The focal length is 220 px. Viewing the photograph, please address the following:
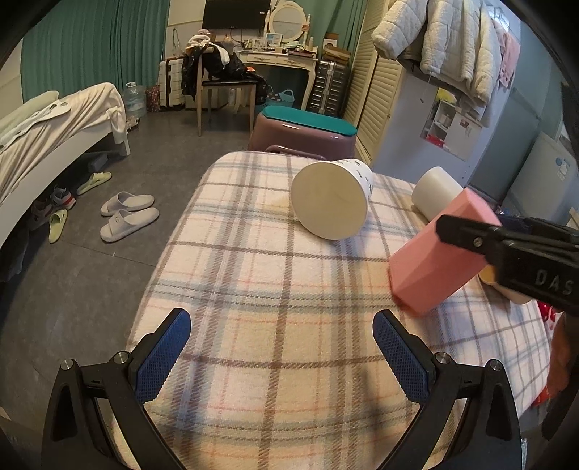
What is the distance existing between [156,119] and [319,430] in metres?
2.611

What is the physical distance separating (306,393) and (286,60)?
2.304m

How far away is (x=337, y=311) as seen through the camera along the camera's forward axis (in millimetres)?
158

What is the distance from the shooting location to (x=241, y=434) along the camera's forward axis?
0.094 meters

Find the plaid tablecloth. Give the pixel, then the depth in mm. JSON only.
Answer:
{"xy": [275, 275], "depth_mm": 172}

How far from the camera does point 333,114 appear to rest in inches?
75.06

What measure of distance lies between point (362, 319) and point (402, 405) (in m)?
0.077

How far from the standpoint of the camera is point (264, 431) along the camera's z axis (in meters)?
0.097

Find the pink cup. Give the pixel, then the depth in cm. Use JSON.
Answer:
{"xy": [434, 260], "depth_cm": 13.0}

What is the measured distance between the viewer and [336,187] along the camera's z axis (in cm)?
17.3

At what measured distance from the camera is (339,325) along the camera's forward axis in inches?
5.94

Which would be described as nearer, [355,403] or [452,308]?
[355,403]

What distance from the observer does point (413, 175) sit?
3.647ft

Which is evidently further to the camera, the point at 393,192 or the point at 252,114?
the point at 252,114

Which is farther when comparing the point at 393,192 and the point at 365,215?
the point at 393,192

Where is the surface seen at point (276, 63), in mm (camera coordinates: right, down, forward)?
(-43, -1720, 1546)

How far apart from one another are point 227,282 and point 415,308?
6.16 inches

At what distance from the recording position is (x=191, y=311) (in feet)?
0.465

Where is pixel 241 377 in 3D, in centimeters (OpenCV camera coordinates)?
(-2.4, 8.0, 11.8)
